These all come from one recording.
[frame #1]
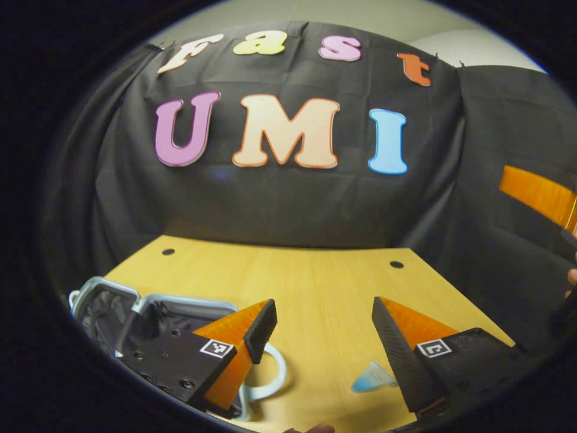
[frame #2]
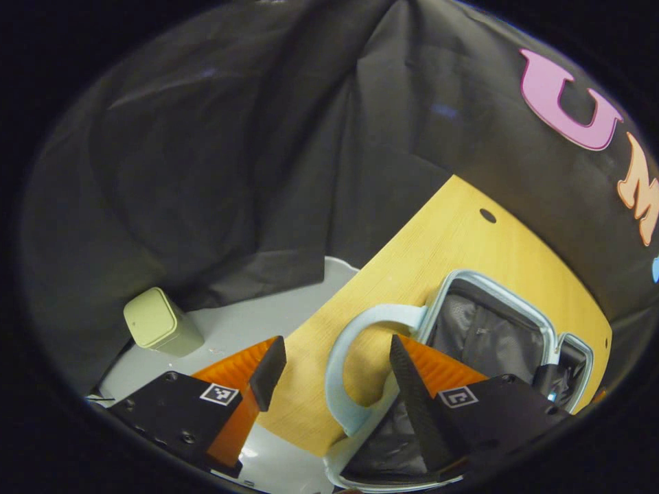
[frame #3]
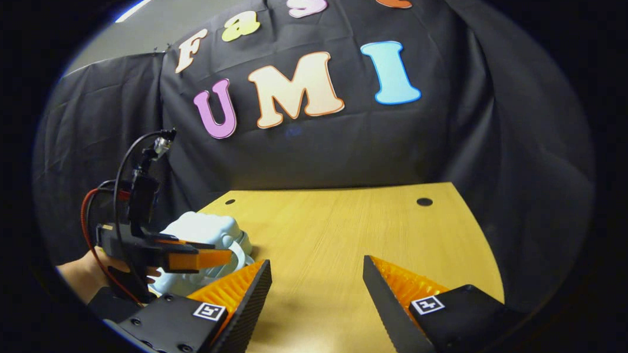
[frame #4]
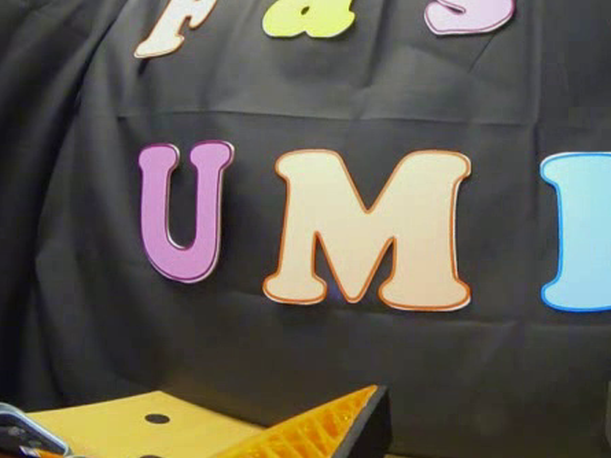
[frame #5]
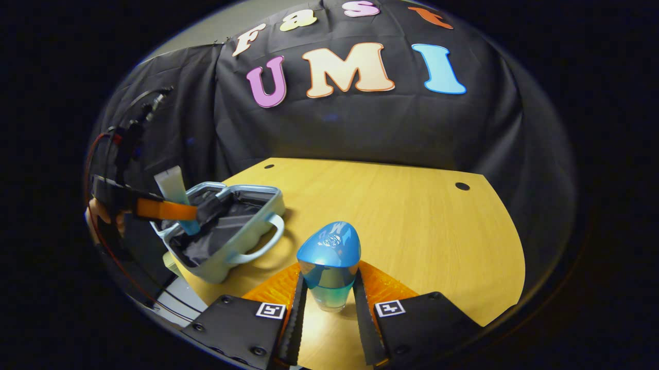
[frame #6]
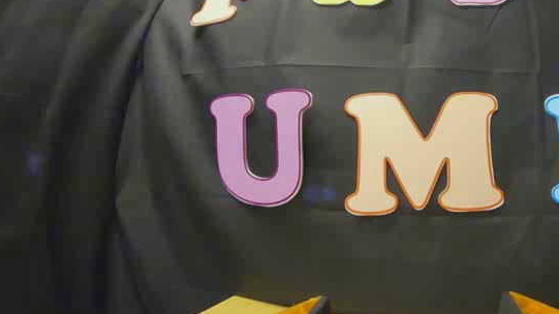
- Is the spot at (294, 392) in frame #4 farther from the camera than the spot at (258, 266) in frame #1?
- yes
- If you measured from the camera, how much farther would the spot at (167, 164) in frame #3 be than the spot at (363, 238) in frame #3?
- 489 mm
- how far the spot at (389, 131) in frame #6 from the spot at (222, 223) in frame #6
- 524 mm
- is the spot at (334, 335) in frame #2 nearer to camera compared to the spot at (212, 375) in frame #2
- no
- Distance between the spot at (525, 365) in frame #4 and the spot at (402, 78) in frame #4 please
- 636 mm
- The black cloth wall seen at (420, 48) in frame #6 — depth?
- 704 mm
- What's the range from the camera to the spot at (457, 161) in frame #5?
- 535 mm
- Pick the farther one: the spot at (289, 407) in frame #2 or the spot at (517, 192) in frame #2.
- the spot at (517, 192) in frame #2
